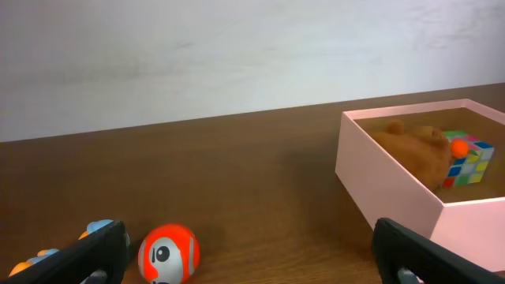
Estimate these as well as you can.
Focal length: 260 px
* **left/right shift for the brown plush toy:** Right by 193 millimeters
* **camera-to-brown plush toy distance:** 302 millimeters
* **the multicoloured puzzle cube forward offset from the jaw tips along the tool axis:** 214 millimeters
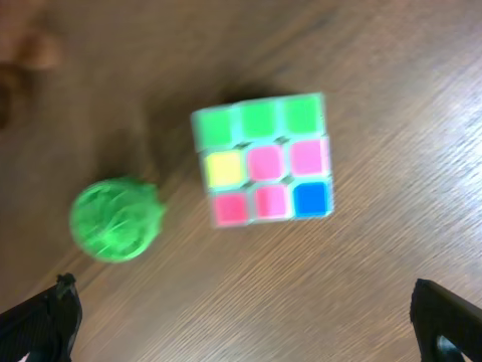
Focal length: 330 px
* **left/right shift for the multicoloured puzzle cube:** Right by 11 millimeters
* **camera-to-multicoloured puzzle cube distance:** 148 millimeters
